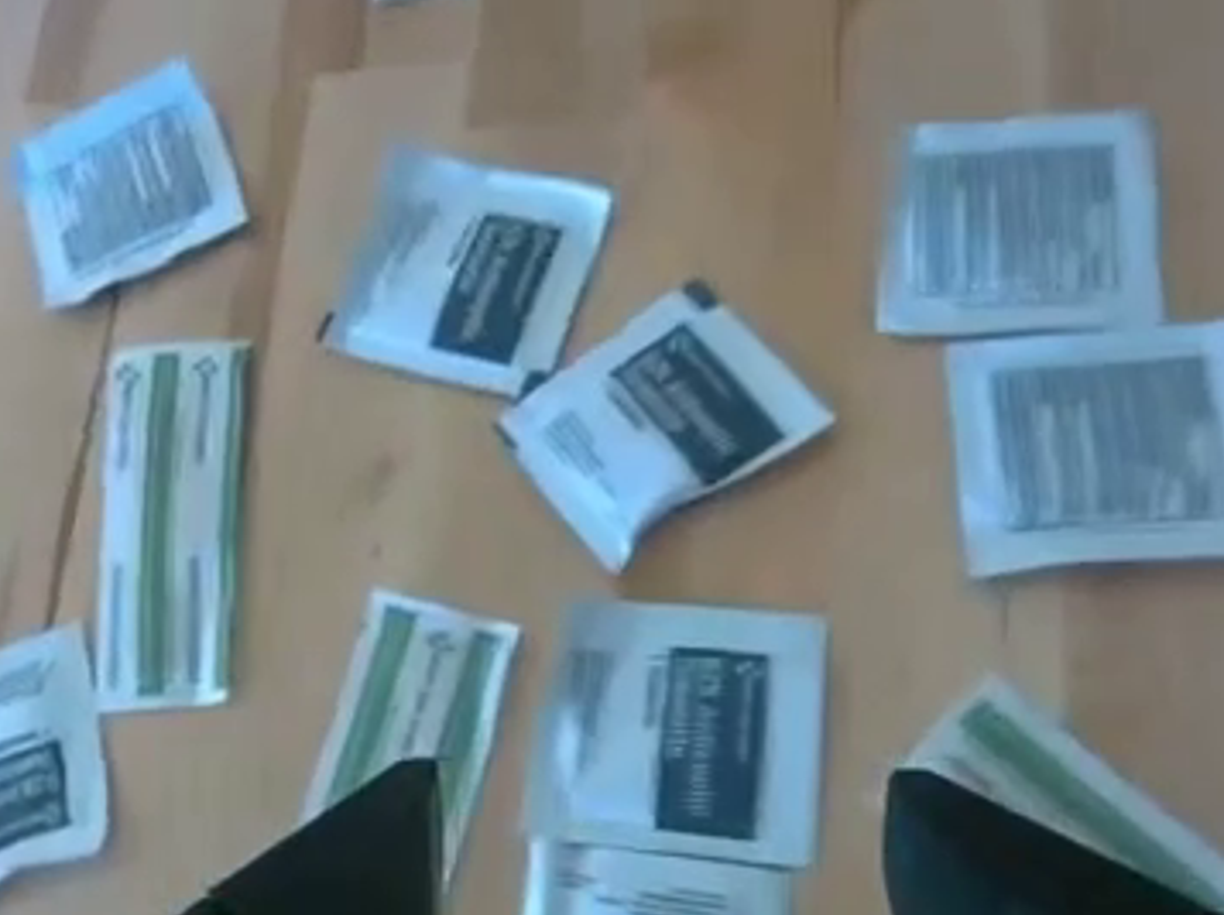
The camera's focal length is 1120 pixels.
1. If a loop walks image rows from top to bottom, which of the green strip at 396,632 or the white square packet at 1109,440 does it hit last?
the green strip
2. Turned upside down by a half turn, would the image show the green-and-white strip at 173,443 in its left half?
no
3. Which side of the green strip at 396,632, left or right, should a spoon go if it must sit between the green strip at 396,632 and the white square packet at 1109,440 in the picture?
right
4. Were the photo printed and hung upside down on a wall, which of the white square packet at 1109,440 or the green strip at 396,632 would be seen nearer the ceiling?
the green strip
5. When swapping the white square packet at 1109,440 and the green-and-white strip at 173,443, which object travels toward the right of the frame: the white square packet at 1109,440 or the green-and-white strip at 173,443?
the green-and-white strip
